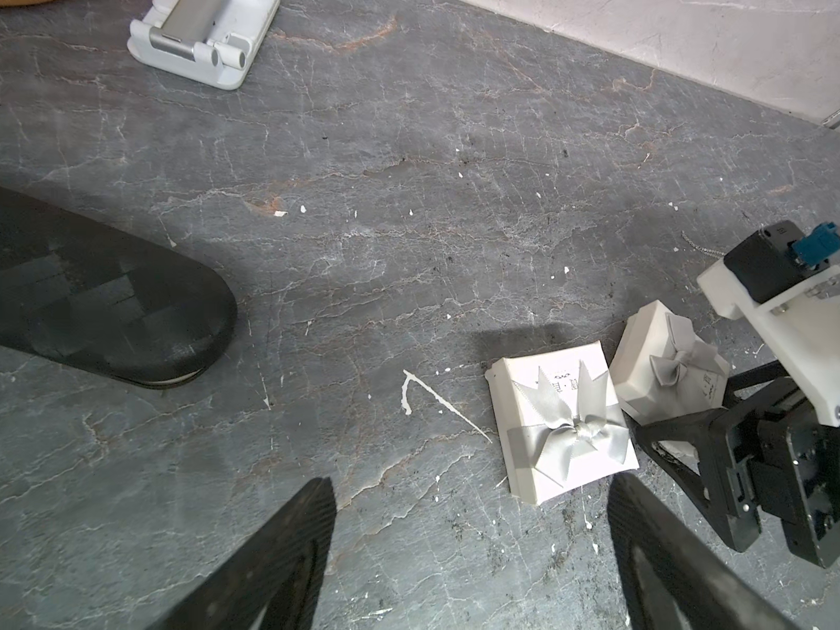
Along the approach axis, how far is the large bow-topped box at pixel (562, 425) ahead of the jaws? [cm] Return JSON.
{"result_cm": 8.7}
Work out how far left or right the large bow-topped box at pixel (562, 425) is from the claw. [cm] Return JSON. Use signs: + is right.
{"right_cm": 5.2}
